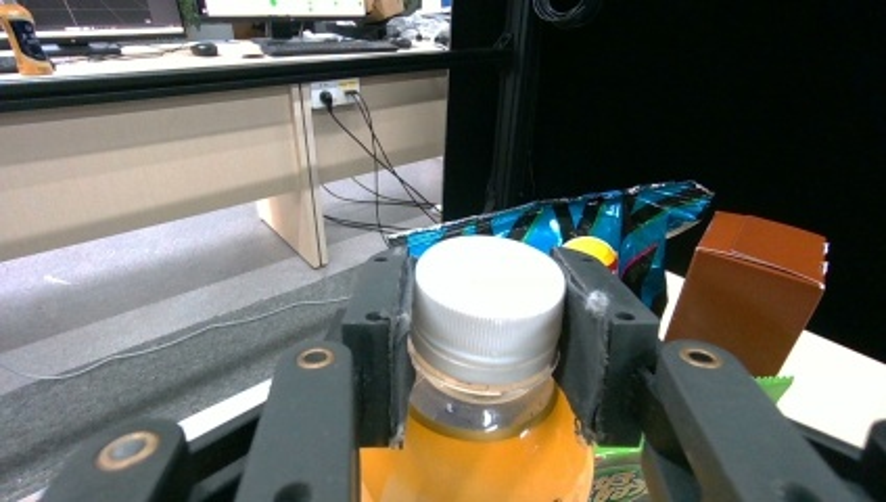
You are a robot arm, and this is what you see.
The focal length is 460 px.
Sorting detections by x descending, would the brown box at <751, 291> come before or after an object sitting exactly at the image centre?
Before.
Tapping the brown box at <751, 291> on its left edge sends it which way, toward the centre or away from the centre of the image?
Away from the centre.
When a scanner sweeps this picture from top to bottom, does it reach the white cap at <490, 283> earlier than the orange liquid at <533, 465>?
Yes.
